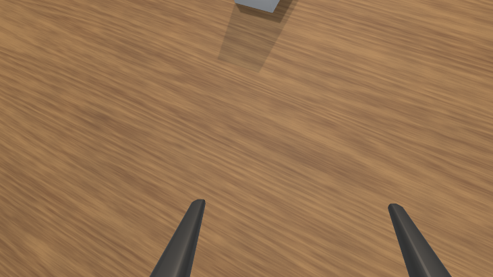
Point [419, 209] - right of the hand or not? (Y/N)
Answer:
Y
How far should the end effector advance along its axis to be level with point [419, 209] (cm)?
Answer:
12 cm
